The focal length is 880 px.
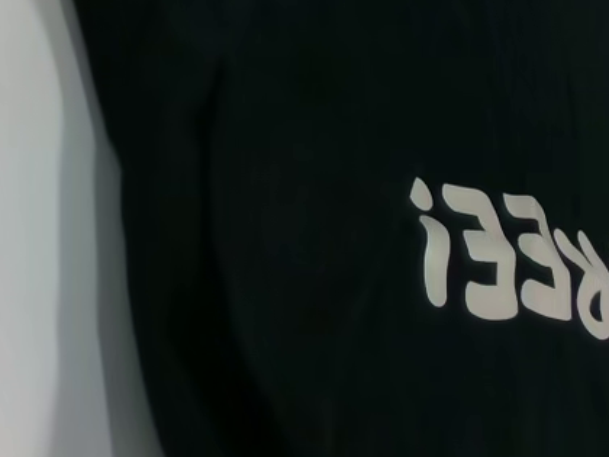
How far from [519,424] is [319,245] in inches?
4.16

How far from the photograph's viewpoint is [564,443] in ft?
1.055

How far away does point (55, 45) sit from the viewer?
8.96 inches

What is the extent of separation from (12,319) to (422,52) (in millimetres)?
212

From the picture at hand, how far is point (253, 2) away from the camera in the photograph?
27.5 cm

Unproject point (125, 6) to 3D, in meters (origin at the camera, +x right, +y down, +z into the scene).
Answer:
(-0.047, -0.059, 0.234)

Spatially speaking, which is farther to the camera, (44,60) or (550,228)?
(550,228)

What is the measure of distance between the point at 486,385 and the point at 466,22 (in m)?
0.166

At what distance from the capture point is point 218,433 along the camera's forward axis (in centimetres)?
20.4

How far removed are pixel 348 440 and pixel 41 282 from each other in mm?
93

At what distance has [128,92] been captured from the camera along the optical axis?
0.226 meters

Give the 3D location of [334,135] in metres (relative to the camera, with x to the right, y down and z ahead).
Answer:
(0.009, -0.030, 0.282)

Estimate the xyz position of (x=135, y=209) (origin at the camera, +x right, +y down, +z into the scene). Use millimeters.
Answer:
(-41, -5, 215)

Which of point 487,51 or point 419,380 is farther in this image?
point 487,51

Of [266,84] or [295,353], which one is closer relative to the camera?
[295,353]

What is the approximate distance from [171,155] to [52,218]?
3.3 centimetres

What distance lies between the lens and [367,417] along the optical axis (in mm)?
249

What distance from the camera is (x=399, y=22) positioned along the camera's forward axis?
0.345 metres

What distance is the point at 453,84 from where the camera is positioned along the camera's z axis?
35.8 centimetres

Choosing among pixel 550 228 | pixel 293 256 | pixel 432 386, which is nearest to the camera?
pixel 293 256

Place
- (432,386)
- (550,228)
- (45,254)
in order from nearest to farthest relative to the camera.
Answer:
(45,254)
(432,386)
(550,228)

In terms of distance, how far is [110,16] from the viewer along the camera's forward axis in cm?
23.3

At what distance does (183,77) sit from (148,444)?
0.308ft
